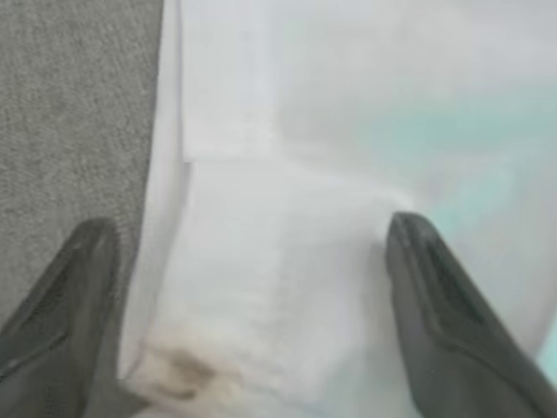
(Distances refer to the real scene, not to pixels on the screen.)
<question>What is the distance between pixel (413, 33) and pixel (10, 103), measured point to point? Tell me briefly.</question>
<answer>About 0.086 m apart.</answer>
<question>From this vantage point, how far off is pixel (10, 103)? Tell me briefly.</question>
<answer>About 0.136 m.</answer>
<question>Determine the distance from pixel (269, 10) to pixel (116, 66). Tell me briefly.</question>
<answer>Roughly 0.036 m in a straight line.</answer>
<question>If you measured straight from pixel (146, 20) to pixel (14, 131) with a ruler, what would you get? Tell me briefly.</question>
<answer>Estimated: 0.039 m.</answer>
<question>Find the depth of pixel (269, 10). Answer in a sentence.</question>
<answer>Its depth is about 0.145 m.</answer>
